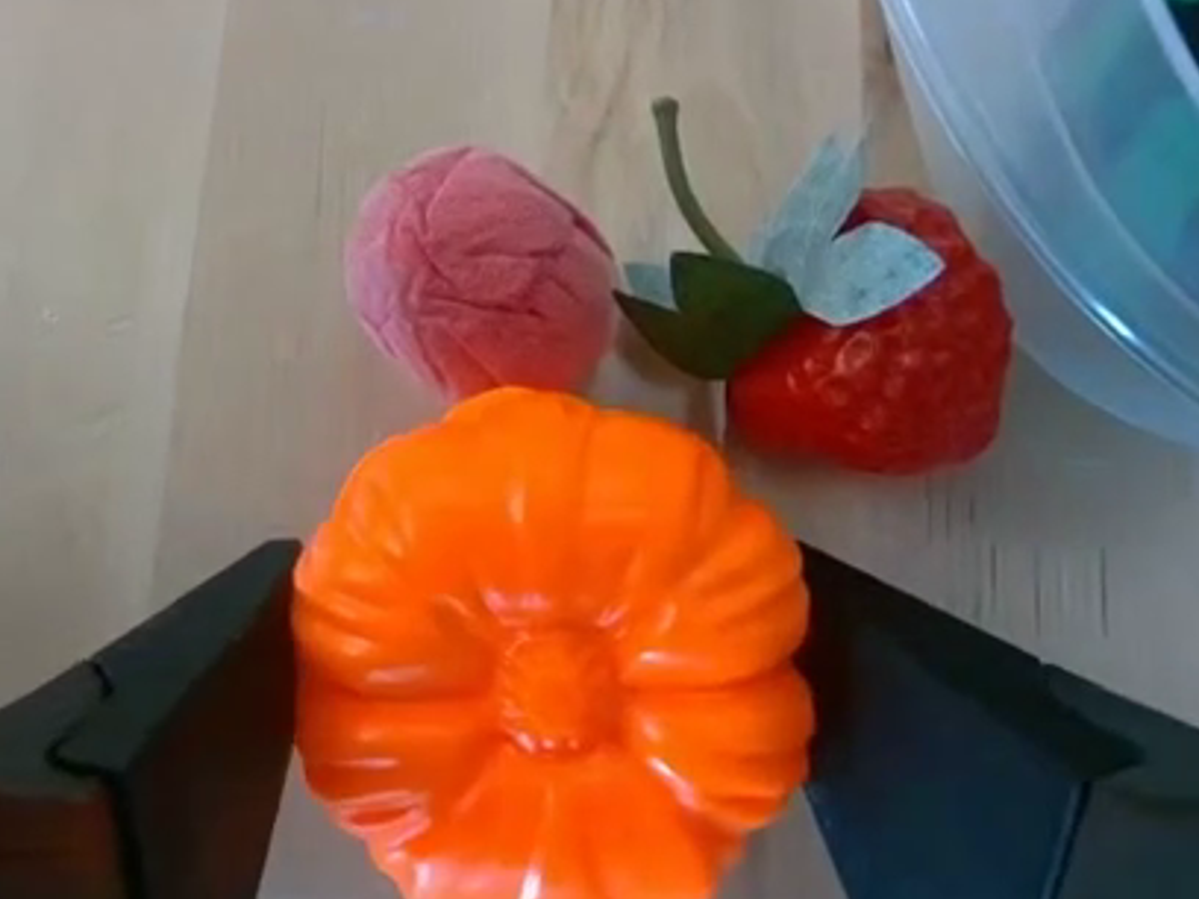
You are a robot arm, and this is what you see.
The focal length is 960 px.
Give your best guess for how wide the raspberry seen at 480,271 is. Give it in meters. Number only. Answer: 0.036
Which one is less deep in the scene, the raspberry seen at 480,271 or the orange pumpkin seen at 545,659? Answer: orange pumpkin
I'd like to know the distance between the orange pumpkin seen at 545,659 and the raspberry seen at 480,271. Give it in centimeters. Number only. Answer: 4.6
